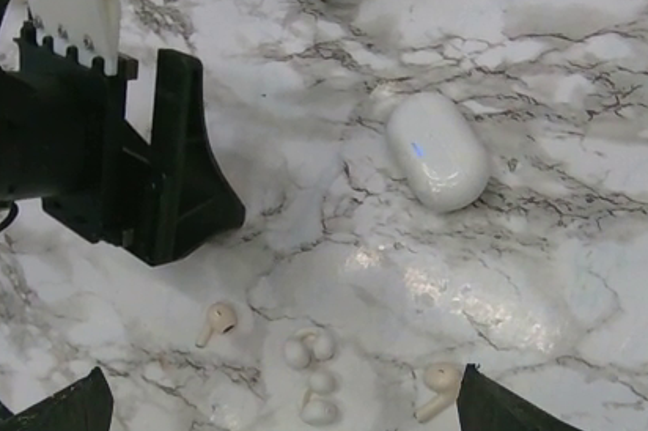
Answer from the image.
[request] Quick one: is the plain white oval case at pixel (x=438, y=150) under 3 in wide?
[reply] Yes.
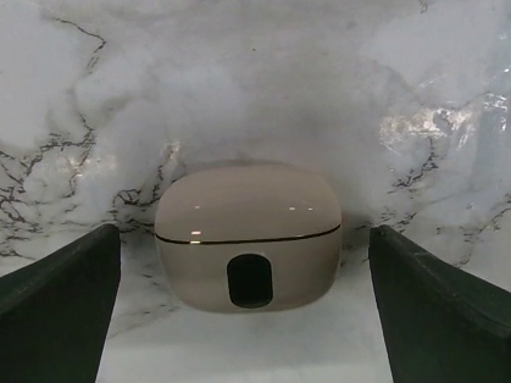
[request] Quick one: is the case lid at pixel (x=242, y=203) under 1.6 in wide?
[reply] Yes.
